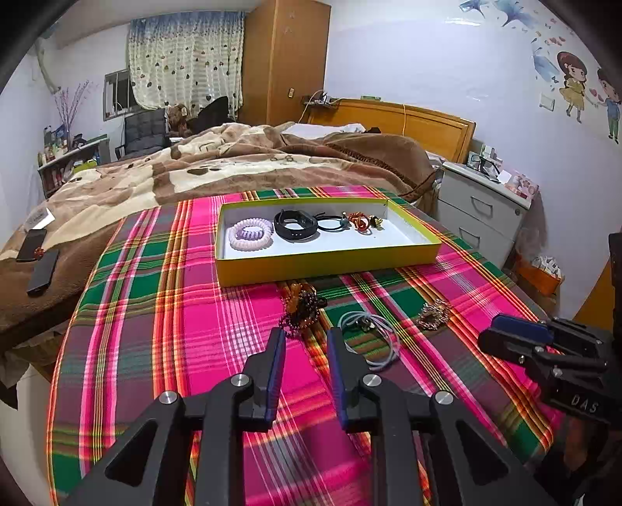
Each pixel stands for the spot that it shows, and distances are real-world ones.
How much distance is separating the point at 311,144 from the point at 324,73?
52.52 inches

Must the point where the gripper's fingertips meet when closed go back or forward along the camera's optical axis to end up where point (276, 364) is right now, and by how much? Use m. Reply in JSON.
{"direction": "back", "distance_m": 0.041}

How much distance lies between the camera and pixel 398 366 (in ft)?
0.57

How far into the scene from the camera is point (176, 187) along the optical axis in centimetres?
64.0

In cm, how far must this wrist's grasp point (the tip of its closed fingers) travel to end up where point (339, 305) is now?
10.2

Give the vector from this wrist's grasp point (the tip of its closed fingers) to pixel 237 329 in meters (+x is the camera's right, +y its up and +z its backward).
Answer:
(-0.060, -0.014, -0.063)

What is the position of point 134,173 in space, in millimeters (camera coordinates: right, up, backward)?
(-708, 401, -721)

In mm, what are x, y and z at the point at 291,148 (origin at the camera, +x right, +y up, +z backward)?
(-87, 651, -1134)

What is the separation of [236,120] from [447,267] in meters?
2.69

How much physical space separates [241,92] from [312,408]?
2797 mm

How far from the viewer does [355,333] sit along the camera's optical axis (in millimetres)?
202

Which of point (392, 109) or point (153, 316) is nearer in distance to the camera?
point (153, 316)

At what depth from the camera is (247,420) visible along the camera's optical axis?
0.06 meters

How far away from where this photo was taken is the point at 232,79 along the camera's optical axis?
6.048ft

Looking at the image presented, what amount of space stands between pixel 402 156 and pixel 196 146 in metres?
1.06

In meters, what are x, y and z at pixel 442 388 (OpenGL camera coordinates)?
(0.110, -0.095, -0.157)

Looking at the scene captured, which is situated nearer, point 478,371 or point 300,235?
point 478,371

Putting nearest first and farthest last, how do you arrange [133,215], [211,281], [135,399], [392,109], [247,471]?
[247,471]
[135,399]
[211,281]
[133,215]
[392,109]

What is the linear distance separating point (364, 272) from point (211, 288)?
0.562 ft

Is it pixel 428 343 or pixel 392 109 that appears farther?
pixel 392 109

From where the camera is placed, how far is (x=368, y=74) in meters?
1.32

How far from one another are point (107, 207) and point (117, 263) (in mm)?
459

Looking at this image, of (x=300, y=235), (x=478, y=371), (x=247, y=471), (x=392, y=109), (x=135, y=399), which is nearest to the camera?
(x=247, y=471)

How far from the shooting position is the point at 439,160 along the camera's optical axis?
3.139 feet

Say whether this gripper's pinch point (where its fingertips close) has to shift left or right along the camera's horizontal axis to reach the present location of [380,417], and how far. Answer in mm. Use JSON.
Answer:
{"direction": "right", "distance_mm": 22}

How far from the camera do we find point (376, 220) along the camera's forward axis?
359 millimetres

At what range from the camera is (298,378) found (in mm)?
164
